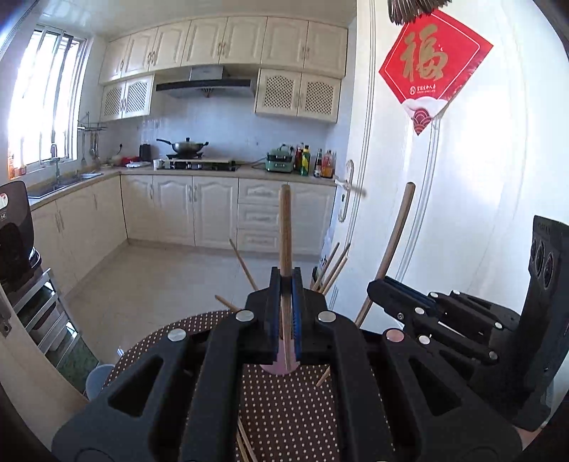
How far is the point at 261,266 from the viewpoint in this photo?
70.77 inches

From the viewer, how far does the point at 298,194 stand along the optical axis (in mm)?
1789

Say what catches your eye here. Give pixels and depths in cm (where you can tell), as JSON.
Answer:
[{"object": "polka-dot table", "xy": [285, 409]}, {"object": "white door", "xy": [462, 213], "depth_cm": 33.2}, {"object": "wooden chopstick", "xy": [285, 231]}, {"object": "red paper decoration", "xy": [434, 64], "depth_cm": 32.8}]

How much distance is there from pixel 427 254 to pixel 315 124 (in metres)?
1.904

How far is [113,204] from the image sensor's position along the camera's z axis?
5.039 ft

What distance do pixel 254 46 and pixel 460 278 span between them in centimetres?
204.7

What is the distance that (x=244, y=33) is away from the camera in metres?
1.384

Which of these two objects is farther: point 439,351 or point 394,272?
point 394,272

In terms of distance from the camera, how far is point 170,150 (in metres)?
2.019

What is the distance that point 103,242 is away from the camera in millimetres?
1405

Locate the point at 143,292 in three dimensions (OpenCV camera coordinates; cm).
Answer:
(-101.1, 51.7, 125.7)

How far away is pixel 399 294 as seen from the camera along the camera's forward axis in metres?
0.131

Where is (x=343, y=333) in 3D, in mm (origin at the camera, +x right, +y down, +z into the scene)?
(20, 40, 68)

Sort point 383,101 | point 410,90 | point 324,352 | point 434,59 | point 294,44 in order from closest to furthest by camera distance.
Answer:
point 324,352, point 434,59, point 410,90, point 383,101, point 294,44

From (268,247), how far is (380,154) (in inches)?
58.01

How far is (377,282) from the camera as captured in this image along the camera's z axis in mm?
146

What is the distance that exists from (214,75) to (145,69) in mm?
744
